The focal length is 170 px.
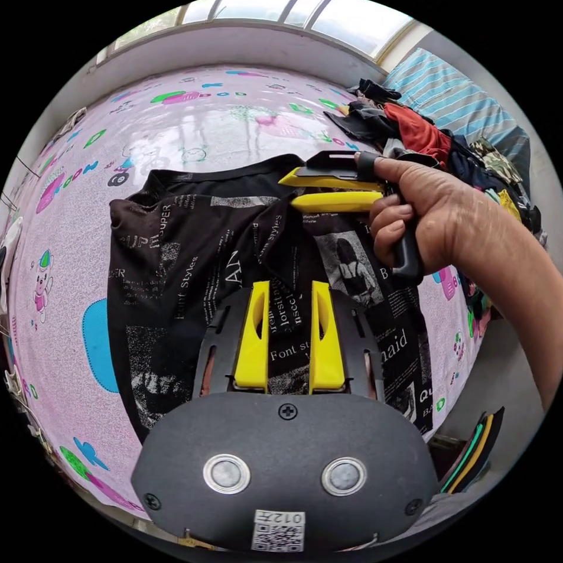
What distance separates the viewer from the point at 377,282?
21.5cm

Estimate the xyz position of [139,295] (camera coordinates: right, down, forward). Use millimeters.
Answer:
(-135, 12, 124)

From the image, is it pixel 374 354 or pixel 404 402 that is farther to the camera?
pixel 404 402

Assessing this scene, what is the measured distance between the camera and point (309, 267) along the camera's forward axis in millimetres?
191

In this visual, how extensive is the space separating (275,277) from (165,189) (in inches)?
7.10

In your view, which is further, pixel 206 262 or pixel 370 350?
pixel 206 262

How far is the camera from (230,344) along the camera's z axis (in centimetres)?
7.6

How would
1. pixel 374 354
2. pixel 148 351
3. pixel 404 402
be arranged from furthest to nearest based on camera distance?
pixel 404 402 → pixel 148 351 → pixel 374 354

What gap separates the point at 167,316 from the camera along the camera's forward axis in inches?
5.14

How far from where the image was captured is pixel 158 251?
0.142 metres

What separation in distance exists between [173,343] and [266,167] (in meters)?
0.248

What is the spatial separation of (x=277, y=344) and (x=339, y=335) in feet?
0.309

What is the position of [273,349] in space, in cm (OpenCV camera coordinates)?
(-0.8, 6.7, 15.7)

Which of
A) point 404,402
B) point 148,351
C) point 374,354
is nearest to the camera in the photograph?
point 374,354

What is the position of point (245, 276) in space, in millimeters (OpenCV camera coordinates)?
(-36, -5, 162)

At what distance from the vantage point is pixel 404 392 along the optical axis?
7.38 inches

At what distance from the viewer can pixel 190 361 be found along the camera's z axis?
13.0 centimetres

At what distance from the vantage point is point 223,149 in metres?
0.212

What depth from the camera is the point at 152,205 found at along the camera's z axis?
0.503 feet

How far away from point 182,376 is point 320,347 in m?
0.137

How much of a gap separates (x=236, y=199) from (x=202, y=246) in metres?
0.074

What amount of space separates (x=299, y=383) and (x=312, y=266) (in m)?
0.132

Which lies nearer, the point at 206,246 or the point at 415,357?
the point at 206,246
